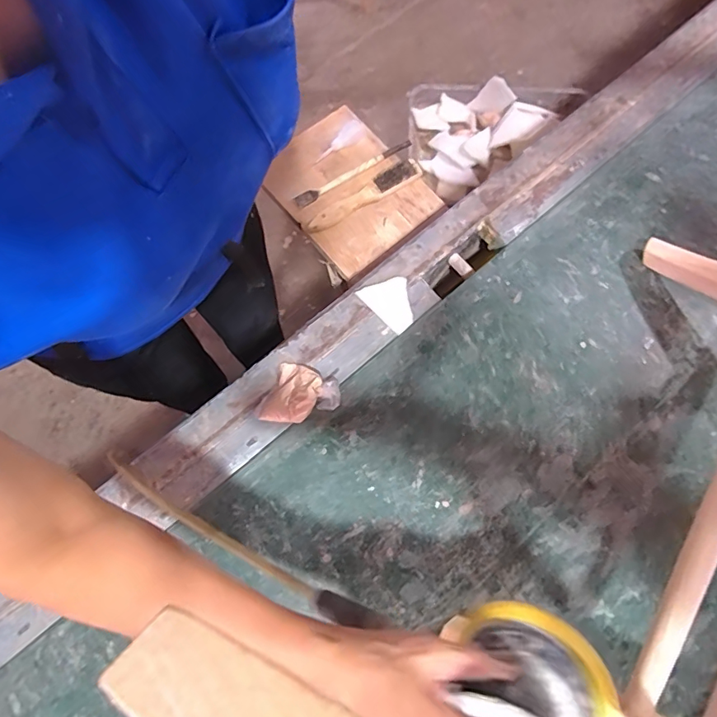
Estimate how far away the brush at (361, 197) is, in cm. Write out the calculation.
Edge pixels: (301, 226), (414, 162)
Actual size across the line of sight ≈ 19.7 cm
Size in pixels = sqrt((414 - 301)^2 + (226 - 162)^2) = 130 px
Focal length ≈ 470 px
Depth = focal length * actual size / size in pixels = 470 * 19.7 / 130 = 71.2 cm
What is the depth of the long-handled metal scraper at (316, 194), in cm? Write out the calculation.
Edge pixels: (295, 204), (408, 140)
Actual size across the line of sight ≈ 20.1 cm
Size in pixels = sqrt((408 - 295)^2 + (204 - 140)^2) = 130 px
Depth = focal length * actual size / size in pixels = 470 * 20.1 / 130 = 72.7 cm
